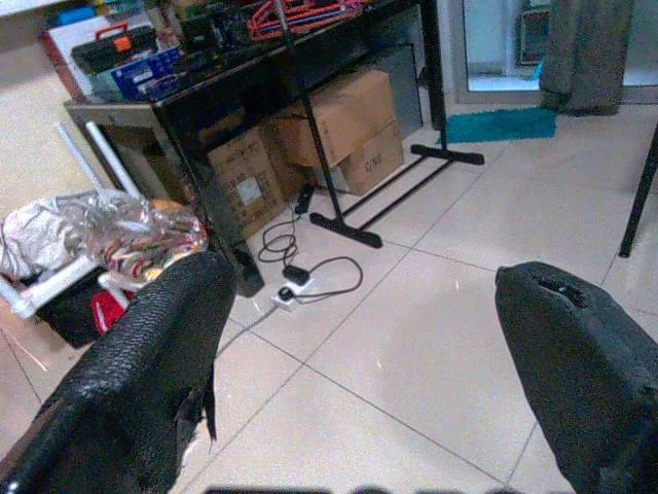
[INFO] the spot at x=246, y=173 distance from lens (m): 1.58
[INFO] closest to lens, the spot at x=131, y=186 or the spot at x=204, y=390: spot at x=204, y=390
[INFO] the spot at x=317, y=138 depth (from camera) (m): 1.33
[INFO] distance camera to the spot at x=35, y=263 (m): 1.29
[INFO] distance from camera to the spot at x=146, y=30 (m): 1.35
